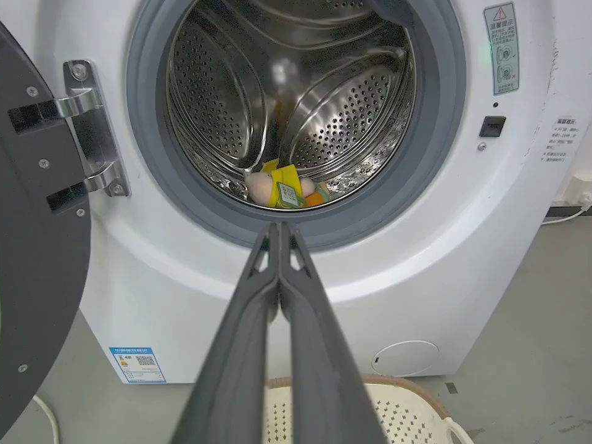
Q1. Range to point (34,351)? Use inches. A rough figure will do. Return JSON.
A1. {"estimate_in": 11}

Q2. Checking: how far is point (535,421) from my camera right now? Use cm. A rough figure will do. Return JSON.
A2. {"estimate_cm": 52}

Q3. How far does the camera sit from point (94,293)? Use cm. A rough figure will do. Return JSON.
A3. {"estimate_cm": 40}

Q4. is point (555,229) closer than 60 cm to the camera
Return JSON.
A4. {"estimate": false}

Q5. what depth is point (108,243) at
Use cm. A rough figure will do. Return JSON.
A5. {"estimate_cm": 35}

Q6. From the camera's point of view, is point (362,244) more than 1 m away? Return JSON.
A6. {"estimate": false}

